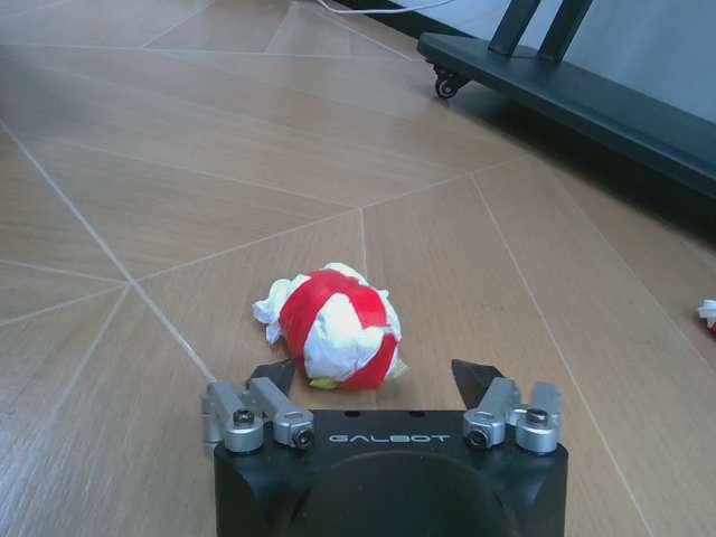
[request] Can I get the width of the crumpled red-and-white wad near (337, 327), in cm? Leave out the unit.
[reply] 7.4
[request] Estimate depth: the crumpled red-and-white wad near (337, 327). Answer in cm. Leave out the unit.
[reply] 21.1
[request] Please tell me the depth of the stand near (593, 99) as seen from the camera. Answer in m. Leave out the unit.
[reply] 0.659
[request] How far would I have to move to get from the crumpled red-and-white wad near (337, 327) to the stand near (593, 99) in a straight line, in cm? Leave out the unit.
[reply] 65.0
